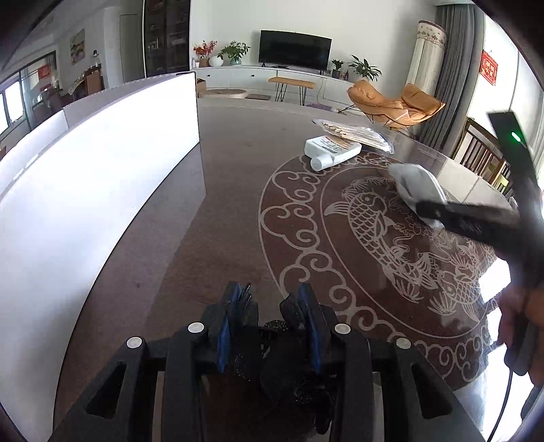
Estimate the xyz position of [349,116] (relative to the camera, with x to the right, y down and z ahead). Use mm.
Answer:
(186, -269, 391)

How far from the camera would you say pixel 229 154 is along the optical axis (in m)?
0.221

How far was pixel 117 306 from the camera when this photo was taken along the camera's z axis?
4.15 inches

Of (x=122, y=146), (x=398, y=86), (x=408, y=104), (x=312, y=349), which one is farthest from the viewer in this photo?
(x=398, y=86)

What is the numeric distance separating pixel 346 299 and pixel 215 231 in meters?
0.102

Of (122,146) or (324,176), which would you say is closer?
(122,146)

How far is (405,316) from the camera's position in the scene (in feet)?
0.379

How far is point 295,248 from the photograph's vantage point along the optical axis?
14.6 cm

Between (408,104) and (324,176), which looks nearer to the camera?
(324,176)

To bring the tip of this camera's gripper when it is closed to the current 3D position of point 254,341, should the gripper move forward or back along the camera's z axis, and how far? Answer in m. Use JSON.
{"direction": "back", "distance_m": 0.040}

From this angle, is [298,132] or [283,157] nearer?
[283,157]

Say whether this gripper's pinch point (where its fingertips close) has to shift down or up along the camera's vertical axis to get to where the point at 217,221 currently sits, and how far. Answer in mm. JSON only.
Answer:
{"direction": "up", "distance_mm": 46}

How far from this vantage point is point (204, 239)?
0.145 metres

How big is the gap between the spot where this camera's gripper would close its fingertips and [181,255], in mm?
62

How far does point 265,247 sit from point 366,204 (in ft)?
0.368

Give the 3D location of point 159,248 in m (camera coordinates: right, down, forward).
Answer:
(-0.077, 0.009, 0.137)

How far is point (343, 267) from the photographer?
13.8 cm

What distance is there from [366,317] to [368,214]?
0.324 feet

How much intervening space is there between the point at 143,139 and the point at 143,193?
4.8 cm

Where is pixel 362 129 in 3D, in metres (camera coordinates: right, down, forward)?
(0.147, -0.165, 0.272)

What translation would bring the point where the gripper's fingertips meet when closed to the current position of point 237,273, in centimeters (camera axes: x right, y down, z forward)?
(-1.8, -1.1, 0.0)

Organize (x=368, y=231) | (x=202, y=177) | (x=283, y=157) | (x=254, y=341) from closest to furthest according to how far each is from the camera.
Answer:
1. (x=254, y=341)
2. (x=368, y=231)
3. (x=202, y=177)
4. (x=283, y=157)

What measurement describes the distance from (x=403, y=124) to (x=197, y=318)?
201.2 centimetres

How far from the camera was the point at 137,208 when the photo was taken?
0.510ft

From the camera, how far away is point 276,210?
0.555ft

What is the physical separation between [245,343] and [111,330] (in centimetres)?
8.7

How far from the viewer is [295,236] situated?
153mm
